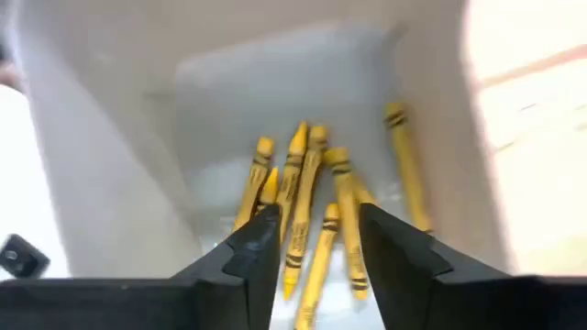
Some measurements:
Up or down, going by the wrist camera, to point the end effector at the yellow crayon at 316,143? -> Up.
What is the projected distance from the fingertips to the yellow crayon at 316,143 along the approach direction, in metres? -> Around 0.043 m.
